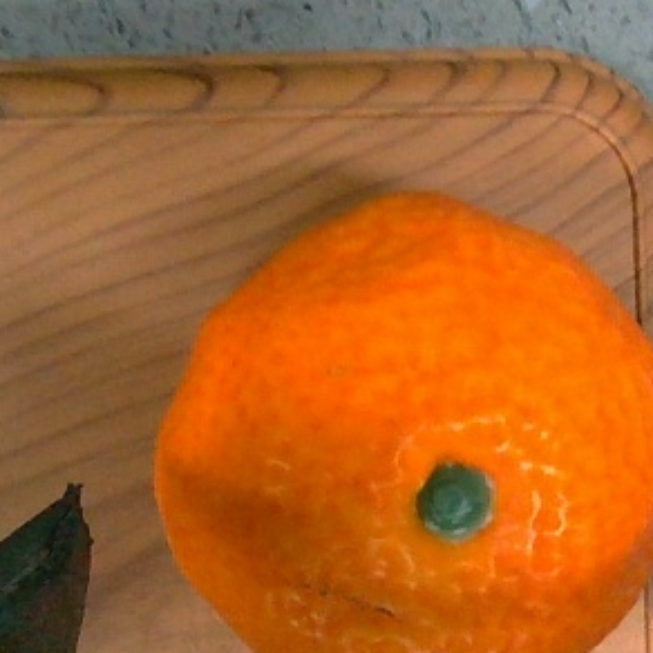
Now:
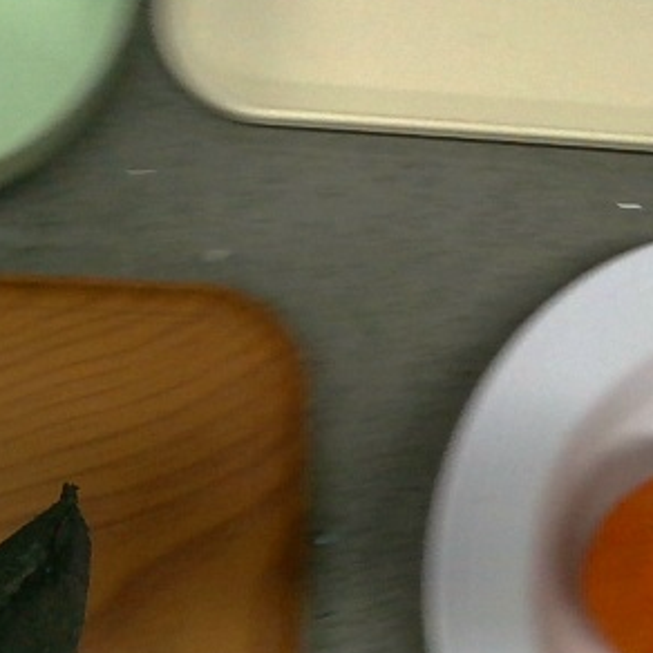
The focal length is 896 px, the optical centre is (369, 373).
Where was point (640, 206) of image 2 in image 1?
out of view
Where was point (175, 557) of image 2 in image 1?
hidden
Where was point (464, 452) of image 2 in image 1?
out of view
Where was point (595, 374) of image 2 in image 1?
out of view
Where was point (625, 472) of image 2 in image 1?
out of view
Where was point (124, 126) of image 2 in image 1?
out of view
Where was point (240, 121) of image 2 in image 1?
out of view
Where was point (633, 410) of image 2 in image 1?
out of view
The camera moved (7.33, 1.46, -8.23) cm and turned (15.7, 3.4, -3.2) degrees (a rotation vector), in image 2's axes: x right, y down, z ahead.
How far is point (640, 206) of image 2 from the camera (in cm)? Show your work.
In image 1: out of view, so can't triangulate
Estimated depth ≈ 31.0 cm
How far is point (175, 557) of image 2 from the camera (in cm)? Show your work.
In image 1: hidden, so can't triangulate
Estimated depth ≈ 25.0 cm
